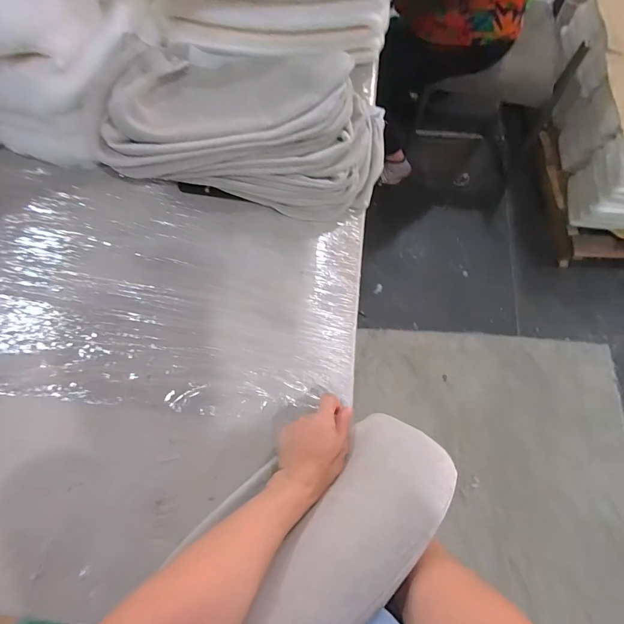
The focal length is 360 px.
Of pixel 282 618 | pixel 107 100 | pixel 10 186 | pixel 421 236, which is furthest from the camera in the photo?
pixel 421 236

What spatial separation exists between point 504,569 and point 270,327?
1153 millimetres

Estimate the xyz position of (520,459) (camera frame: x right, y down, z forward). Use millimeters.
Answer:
(728, 516, 1273)

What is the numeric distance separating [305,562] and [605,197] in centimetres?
144.7

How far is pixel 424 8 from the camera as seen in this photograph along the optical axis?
1.030 meters

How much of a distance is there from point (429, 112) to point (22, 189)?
1494 millimetres

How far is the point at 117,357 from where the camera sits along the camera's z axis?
2.008 feet

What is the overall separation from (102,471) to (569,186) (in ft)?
5.782

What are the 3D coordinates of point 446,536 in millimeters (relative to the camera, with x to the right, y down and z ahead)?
(427, 716, 1162)

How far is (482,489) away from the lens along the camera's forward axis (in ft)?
4.058

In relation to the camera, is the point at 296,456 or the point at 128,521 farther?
the point at 128,521

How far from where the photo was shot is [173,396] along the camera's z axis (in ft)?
1.921

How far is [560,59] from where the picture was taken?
1244 millimetres

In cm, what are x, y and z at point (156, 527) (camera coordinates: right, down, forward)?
(-22.5, 31.3, 53.0)

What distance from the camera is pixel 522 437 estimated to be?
1297 mm

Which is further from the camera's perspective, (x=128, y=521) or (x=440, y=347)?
(x=440, y=347)

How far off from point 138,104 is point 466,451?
1.347m

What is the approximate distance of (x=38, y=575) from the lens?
1.646 ft

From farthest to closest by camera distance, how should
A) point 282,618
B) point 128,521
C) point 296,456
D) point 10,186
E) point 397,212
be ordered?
point 397,212, point 10,186, point 128,521, point 296,456, point 282,618

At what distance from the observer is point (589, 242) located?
4.559ft

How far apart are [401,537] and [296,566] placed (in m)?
0.119

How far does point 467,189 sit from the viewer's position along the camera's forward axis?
63.63 inches
